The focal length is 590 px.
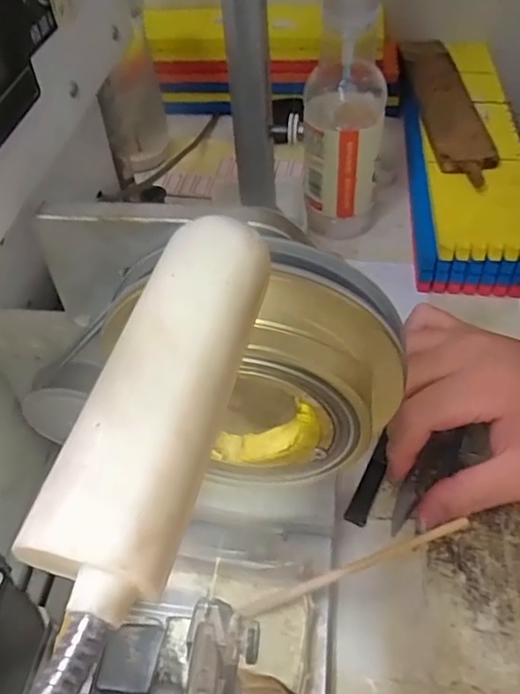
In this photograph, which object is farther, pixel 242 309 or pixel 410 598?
pixel 410 598

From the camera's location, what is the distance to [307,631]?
0.29 m

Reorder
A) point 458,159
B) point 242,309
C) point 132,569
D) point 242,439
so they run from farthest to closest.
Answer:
point 458,159 > point 242,439 > point 242,309 > point 132,569

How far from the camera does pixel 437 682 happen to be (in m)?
0.30

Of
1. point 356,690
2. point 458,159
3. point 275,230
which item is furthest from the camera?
point 458,159

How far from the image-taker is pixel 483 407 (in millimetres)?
319

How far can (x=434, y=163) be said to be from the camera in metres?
0.48

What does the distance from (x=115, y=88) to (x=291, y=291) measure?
287 mm

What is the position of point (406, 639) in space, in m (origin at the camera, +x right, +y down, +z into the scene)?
(0.074, 0.148, 0.313)

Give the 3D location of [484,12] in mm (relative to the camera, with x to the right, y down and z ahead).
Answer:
(243, -362, 620)

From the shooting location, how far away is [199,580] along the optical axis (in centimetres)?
30.6

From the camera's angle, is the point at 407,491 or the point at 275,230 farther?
the point at 407,491

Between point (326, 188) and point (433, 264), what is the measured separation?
4.21 inches

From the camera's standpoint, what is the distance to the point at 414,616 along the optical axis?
12.61 inches

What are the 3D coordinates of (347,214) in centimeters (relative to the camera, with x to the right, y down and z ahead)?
(7.3, -11.2, 49.0)

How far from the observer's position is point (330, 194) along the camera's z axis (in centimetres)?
48.0

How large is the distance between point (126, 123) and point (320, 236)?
0.618 ft

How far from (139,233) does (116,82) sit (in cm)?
24.7

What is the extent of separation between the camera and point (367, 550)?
339 millimetres

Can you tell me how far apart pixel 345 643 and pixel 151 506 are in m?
0.26

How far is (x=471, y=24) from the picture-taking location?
25.12 inches

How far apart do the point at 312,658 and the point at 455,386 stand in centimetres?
15.4

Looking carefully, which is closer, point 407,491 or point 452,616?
point 452,616
